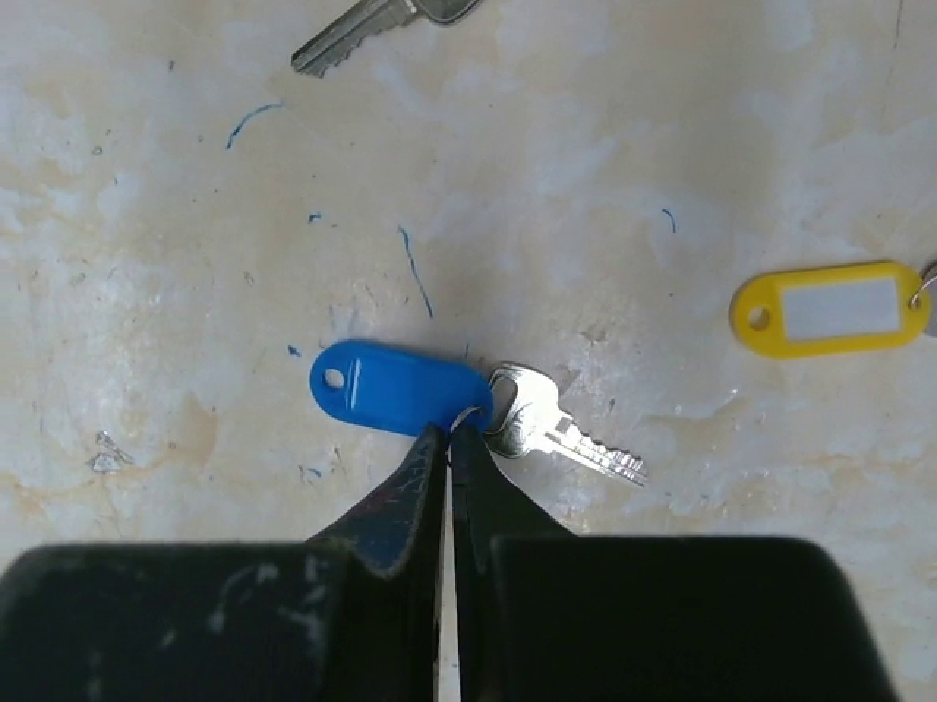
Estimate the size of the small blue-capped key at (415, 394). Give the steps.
True size ≈ 4.9 cm
Endpoints: (311, 371), (492, 412)
Apparent size = sqrt((492 - 311)^2 + (412 - 371)^2) = 186 px
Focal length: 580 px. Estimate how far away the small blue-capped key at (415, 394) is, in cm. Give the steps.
Depth = focal length * true size / apparent size = 580 * 4.9 / 186 = 15.3 cm
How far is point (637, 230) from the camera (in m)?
0.15
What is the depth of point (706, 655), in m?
0.03
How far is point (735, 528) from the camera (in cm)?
16.1
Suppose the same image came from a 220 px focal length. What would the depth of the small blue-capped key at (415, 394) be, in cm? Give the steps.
Depth = focal length * true size / apparent size = 220 * 4.9 / 186 = 5.8 cm
